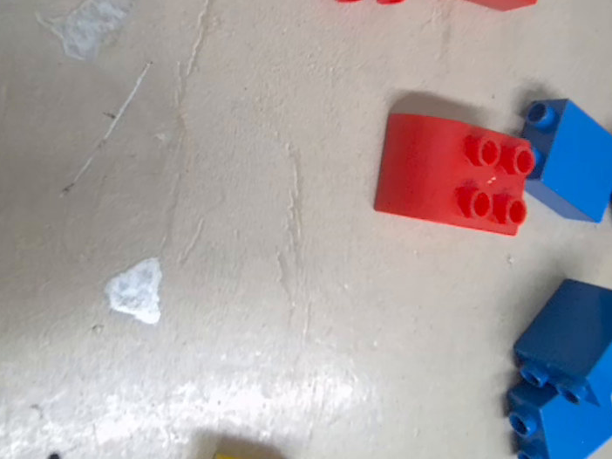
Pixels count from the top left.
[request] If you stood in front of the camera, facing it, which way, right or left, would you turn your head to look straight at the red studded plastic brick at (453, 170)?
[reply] left
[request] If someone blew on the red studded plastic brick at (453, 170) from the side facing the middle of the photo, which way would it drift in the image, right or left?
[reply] right
